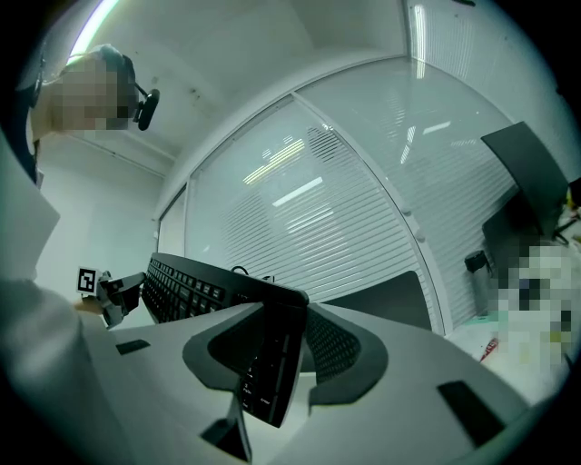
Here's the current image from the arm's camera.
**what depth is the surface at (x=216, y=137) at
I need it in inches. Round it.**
42 in.

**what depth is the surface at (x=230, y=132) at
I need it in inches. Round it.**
38 in.

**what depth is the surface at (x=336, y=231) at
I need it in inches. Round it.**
18 in.

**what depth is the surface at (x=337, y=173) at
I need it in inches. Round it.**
20 in.

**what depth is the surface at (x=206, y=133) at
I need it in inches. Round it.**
50 in.

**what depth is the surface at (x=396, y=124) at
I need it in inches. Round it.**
16 in.

